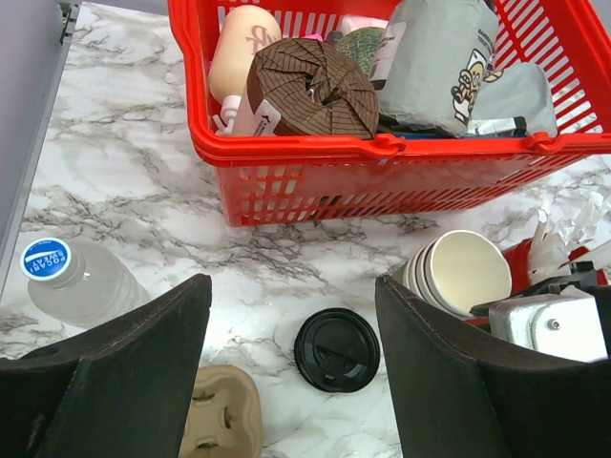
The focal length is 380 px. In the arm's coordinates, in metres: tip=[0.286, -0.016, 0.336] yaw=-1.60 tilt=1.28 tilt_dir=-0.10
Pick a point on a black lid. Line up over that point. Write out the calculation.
Black lid: pixel (336, 343)
Going straight down, the gripper lands at: (238, 353)
Offset right in the picture ≈ 0.107 m
Offset up in the picture ≈ 0.010 m
Picture right, in the arm's axes = (cos(yaw), sin(yaw)) = (cos(-1.60), sin(-1.60)) = (-0.029, -1.000)
Picture up, in the arm's axes = (-sin(yaw), cos(yaw)) = (1.000, -0.029)
Move = offset right * picture right + offset up * picture up = 0.107 * (-0.029, -1.000) + 0.010 * (1.000, -0.029) = (0.007, -0.107) m
Target = tip + move = (0.286, -0.016) + (0.007, -0.107) = (0.293, -0.123) m
Length of the move = sqrt(0.007^2 + (-0.107)^2) = 0.107 m
Lined up before moving (within 0.02 m)? 0.107 >= 0.02, so no
